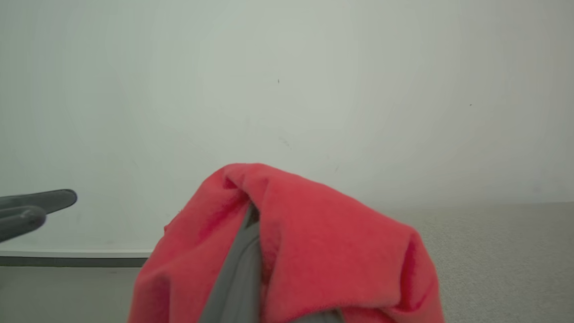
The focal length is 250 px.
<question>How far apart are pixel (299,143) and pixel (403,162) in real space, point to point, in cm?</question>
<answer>31.9 centimeters</answer>
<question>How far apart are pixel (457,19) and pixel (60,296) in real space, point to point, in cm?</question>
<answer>132.6 centimeters</answer>
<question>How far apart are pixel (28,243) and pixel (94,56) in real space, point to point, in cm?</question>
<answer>65.6 centimeters</answer>
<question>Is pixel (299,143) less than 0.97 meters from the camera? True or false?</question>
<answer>True</answer>
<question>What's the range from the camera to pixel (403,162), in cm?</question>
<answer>73.8 centimeters</answer>
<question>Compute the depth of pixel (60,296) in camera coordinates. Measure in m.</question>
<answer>0.643 meters</answer>
